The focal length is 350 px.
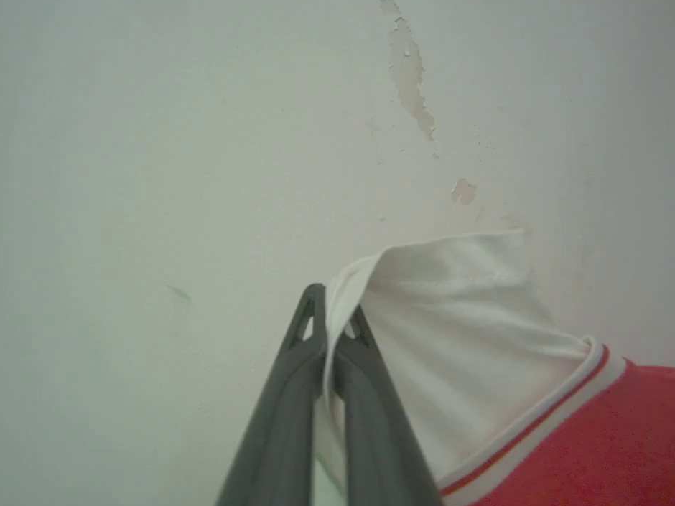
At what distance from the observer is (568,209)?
10.13 inches

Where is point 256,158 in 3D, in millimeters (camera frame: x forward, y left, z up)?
(221, 51, 59)

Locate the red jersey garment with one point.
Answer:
(637, 438)

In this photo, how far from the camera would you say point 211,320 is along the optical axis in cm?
21.9

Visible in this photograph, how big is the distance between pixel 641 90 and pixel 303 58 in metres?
0.268

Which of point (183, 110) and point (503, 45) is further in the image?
point (503, 45)

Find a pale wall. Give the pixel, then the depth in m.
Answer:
(98, 171), 0.206 m

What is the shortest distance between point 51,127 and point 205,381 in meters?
0.175

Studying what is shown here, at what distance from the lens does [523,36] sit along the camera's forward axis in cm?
25.4

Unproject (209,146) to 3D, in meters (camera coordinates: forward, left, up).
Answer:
(0.216, 0.079, 0.065)

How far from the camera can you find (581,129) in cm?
26.0

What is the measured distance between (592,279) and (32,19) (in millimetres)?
406

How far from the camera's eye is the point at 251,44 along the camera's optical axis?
0.219 meters

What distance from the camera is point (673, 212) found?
27.4 cm

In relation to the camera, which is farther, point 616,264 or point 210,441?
point 616,264

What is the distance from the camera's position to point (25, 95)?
0.196 metres

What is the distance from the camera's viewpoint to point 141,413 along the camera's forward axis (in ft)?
0.701

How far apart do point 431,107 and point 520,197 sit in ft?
0.299
